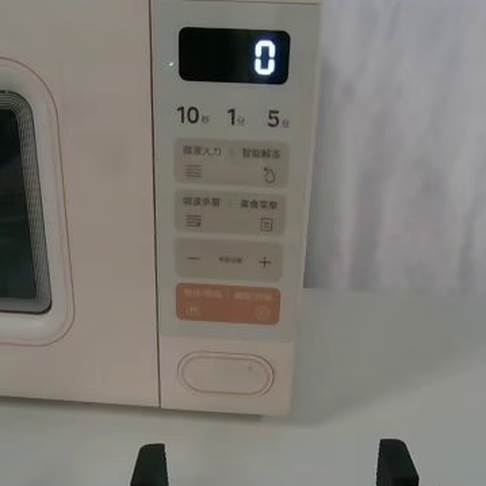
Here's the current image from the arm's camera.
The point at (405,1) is 0.27m above the table.
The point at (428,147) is 0.13m above the table.
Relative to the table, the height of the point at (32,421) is 0.00m.
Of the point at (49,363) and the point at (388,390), the point at (388,390) is lower.
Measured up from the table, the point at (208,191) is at 0.15m.
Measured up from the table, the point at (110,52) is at 0.22m.
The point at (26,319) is 0.07m above the table.
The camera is 0.22m above the table.
